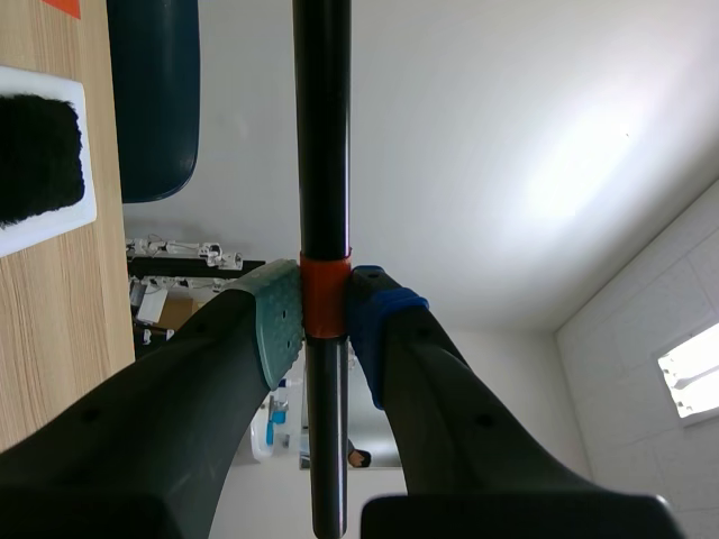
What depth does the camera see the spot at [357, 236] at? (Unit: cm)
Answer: 191.0 cm
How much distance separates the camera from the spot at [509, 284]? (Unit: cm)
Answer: 229.4 cm
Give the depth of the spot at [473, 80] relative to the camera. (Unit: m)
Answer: 1.343 m
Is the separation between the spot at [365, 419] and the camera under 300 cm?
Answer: yes
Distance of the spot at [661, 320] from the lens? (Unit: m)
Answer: 2.045 m
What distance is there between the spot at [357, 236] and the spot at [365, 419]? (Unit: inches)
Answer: 45.3 in
